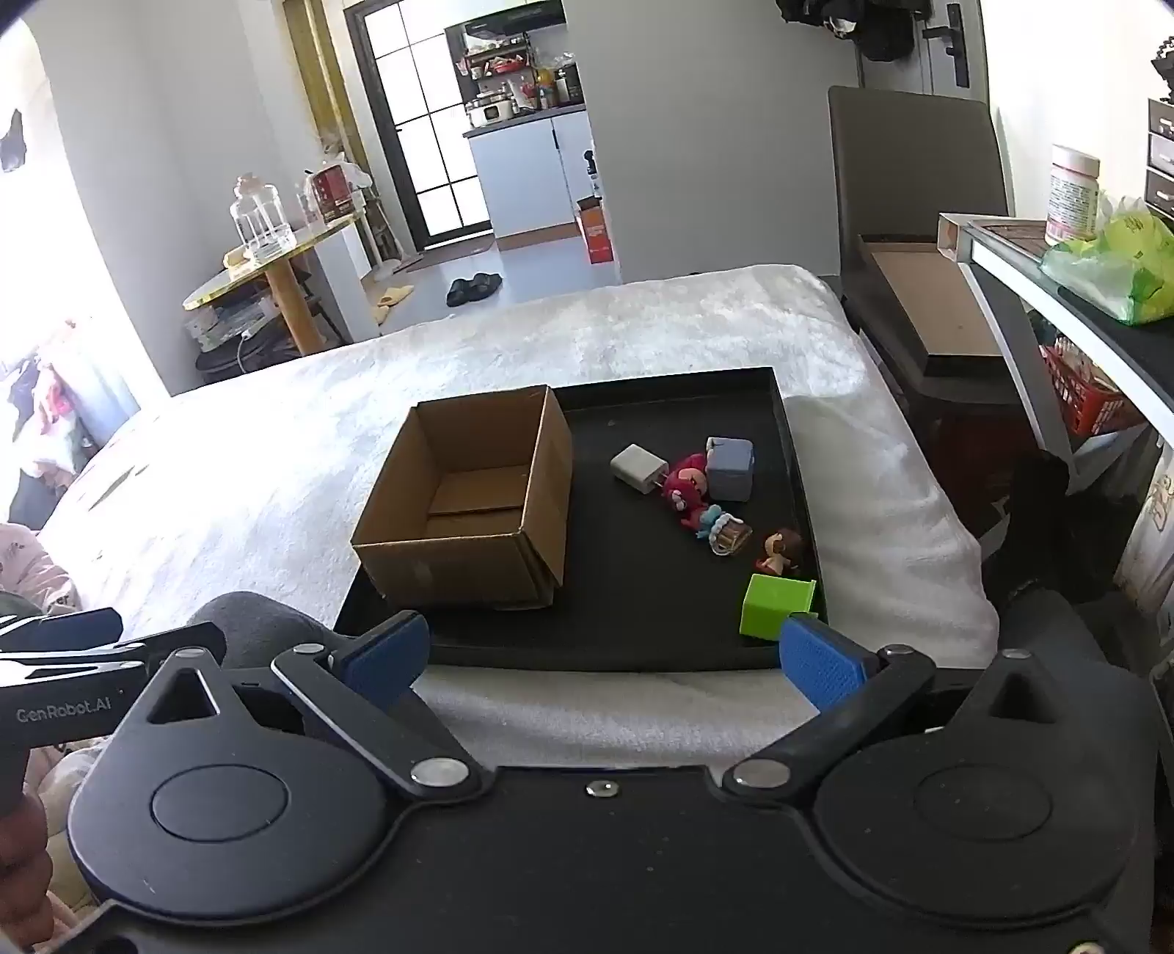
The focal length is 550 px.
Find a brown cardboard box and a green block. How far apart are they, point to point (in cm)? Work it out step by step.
Brown cardboard box: at (462, 518), depth ≈ 50.3 cm
Green block: at (772, 597), depth ≈ 34.0 cm
Difference across the image ≈ 24.7 cm
Depth difference = 50.3 - 34.0 = 16.3 cm
Straight-line distance = √(difference across the image² + depth difference²) = √(24.7² + 16.3²) = 29.6 cm
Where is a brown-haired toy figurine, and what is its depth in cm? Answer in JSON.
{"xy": [784, 544], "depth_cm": 38.5}
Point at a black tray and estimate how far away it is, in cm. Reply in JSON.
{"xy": [646, 601], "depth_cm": 40.5}
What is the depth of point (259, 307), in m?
1.51
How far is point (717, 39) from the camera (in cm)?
118.2
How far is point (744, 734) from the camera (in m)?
0.31
